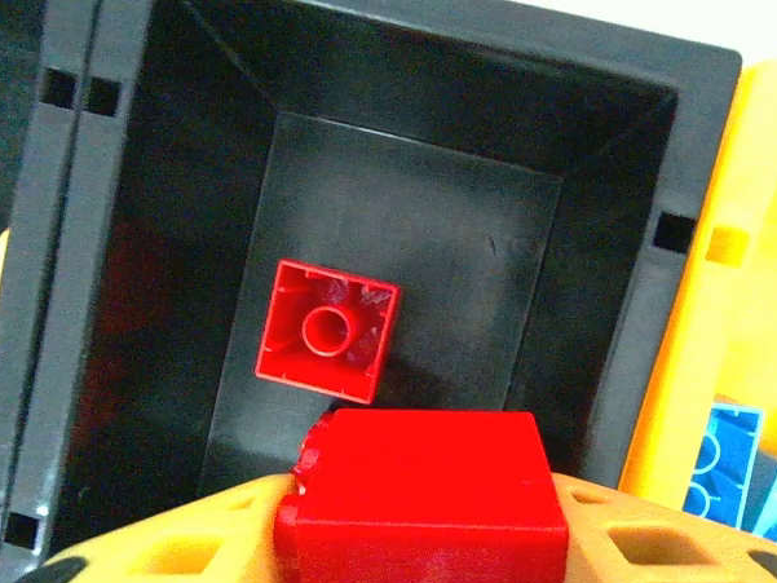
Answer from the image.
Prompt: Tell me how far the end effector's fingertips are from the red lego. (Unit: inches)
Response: 1 inch

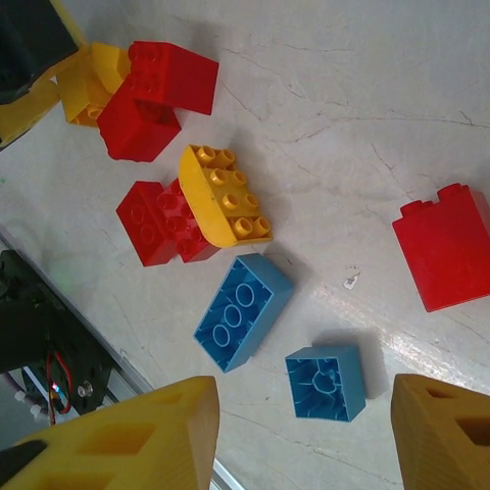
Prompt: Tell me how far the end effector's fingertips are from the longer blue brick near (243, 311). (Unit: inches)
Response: 5 inches

